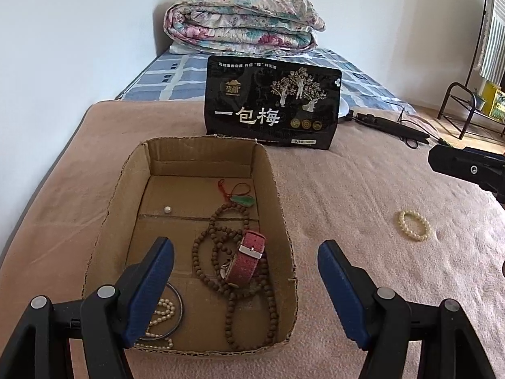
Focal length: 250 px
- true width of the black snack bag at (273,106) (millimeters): 145
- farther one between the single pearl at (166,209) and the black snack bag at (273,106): black snack bag
